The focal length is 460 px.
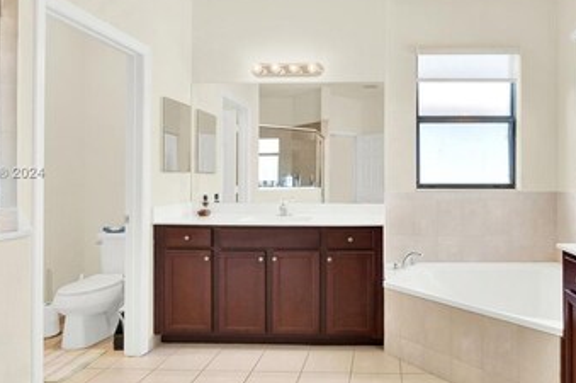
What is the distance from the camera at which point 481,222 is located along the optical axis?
332cm

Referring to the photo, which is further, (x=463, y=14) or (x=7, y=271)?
(x=463, y=14)

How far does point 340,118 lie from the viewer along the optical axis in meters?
3.72

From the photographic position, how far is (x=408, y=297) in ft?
9.42

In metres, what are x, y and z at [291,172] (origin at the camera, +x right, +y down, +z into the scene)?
(0.06, -0.16, 3.83)

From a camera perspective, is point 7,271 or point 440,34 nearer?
point 7,271

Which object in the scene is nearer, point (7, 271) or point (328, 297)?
point (7, 271)

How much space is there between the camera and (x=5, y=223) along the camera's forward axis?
164 cm

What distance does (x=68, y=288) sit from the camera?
3489 mm

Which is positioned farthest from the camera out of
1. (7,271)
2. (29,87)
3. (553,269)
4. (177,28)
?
(177,28)

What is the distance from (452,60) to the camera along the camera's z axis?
342cm

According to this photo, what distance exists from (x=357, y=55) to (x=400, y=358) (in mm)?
2258

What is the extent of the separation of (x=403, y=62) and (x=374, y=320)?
1.92 metres

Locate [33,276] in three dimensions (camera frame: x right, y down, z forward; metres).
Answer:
(-1.12, 0.38, 2.37)

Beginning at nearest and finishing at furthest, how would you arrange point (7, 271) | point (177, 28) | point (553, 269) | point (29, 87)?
point (7, 271) → point (29, 87) → point (553, 269) → point (177, 28)

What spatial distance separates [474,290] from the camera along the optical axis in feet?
10.3

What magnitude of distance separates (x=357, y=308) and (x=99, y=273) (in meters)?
2.31

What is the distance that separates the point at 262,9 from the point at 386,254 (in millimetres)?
2158

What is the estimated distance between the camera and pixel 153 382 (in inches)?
114

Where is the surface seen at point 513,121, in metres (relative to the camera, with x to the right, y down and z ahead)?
(1.78, -0.55, 3.37)

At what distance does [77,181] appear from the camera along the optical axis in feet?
14.0

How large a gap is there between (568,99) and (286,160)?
2.20 meters

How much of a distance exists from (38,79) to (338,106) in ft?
6.75
